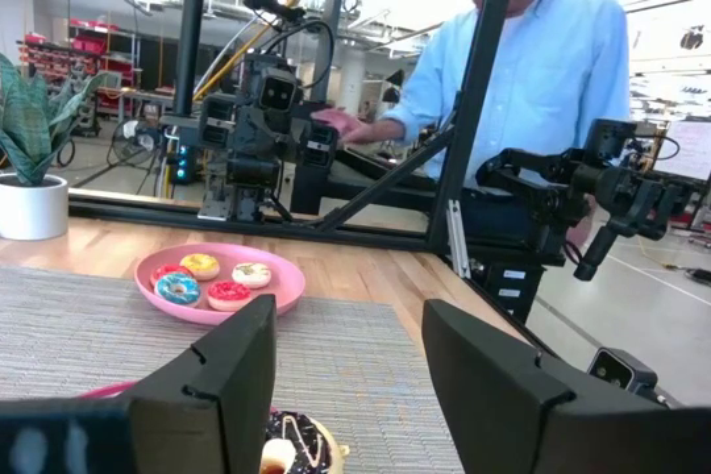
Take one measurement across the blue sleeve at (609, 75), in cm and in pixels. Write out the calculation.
True size ≈ 7.3 cm
Opposite edges: (589, 72), (628, 78)
Apparent size = √((628 - 589)² + (78 - 72)²) = 39 px
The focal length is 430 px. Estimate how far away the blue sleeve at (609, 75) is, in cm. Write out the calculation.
Distance = focal length × true size / apparent size = 430 × 7.3 / 39 = 80.5 cm
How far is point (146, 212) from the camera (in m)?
0.732
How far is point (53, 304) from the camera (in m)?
0.458
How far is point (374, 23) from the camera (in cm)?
374.4
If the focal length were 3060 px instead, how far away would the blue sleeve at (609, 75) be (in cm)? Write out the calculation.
Distance = focal length × true size / apparent size = 3060 × 7.3 / 39 = 572.8 cm
